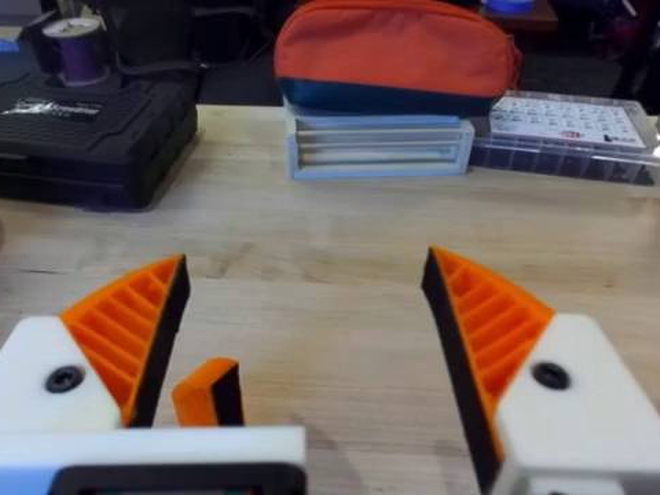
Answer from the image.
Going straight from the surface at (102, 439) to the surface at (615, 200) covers 52.4 cm.
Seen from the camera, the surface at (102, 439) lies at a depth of 9.5 cm.
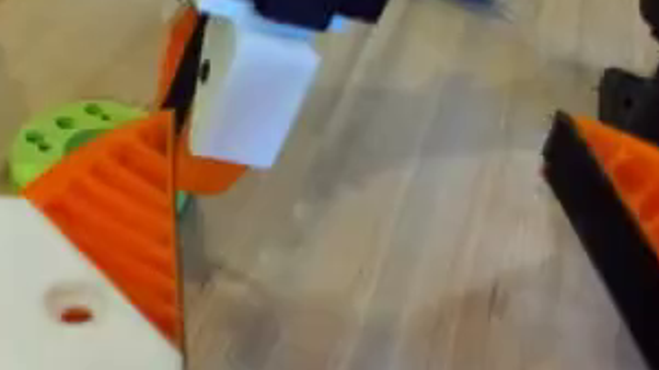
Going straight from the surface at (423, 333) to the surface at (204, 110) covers 14.9 cm.
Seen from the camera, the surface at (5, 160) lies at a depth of 38.3 cm.
